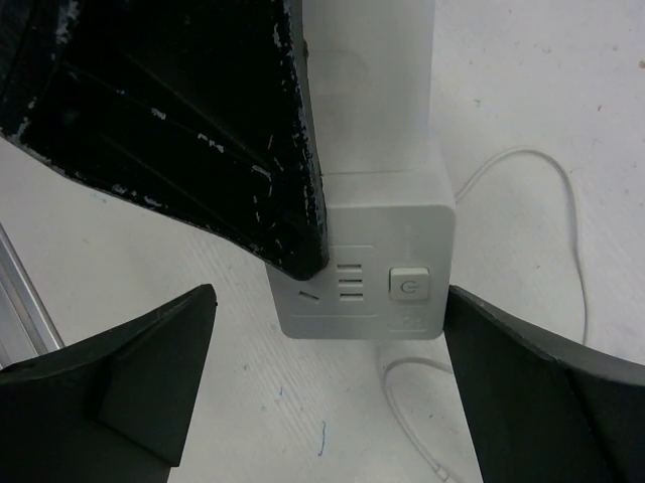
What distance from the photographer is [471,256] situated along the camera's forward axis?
288 mm

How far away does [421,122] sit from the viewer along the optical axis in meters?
0.11

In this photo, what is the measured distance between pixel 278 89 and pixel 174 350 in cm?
7.8

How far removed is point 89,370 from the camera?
0.245ft

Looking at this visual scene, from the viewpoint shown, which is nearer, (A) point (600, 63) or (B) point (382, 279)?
(B) point (382, 279)

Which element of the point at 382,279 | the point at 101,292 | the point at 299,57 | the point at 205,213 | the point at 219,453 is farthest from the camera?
the point at 101,292

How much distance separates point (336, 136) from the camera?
0.11 metres

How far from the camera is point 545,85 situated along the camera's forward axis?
0.979 feet

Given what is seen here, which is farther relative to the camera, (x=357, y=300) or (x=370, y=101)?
(x=357, y=300)

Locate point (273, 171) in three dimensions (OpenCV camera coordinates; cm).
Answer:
(-1.4, -1.8, 9.5)

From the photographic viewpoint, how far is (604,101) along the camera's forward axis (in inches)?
11.53

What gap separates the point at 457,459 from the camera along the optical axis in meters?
0.27

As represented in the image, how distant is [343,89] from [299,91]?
0.03 metres

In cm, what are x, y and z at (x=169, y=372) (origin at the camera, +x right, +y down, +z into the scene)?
(-4.5, 3.5, 11.0)

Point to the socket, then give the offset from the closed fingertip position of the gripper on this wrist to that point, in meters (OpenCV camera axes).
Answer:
(369, 268), offset (0.013, -0.012, -0.029)

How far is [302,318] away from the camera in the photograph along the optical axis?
138 millimetres

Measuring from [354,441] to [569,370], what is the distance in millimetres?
240

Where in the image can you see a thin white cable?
(574, 230)

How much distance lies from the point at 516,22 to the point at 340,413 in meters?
0.33
